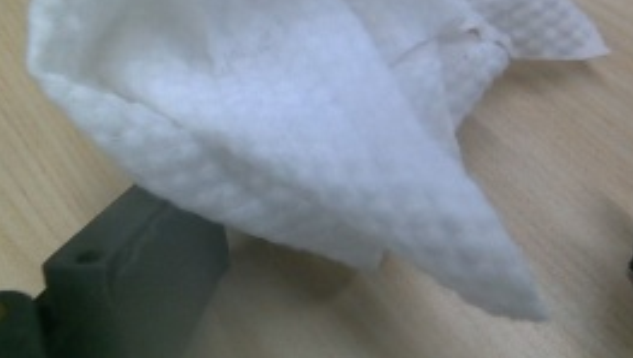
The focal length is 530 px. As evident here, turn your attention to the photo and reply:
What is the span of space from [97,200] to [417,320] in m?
0.070

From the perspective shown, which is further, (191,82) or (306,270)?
(306,270)

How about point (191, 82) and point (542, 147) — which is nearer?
point (191, 82)

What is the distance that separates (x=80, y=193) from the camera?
11.7 cm

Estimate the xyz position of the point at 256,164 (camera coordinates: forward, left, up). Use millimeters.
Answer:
(63, 7, 2)

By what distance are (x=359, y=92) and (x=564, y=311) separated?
0.061 metres

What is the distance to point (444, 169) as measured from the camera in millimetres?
56

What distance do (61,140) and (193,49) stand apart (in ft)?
0.229

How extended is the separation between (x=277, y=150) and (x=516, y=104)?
73 millimetres

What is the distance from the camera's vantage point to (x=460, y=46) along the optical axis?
87 millimetres

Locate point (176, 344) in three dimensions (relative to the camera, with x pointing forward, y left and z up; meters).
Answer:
(0.079, 0.020, -0.024)

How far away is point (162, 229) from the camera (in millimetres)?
72

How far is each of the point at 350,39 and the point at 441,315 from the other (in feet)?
0.183

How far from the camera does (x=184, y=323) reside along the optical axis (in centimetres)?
8.1

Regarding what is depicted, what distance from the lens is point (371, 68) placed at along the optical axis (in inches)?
2.57

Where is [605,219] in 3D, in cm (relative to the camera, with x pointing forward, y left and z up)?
(9.9, -5.8, -0.8)

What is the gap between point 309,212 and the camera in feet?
0.217

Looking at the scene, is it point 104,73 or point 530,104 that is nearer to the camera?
point 104,73

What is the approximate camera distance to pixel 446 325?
0.095 m

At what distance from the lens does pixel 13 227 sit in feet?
0.381

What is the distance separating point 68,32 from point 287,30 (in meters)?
0.025
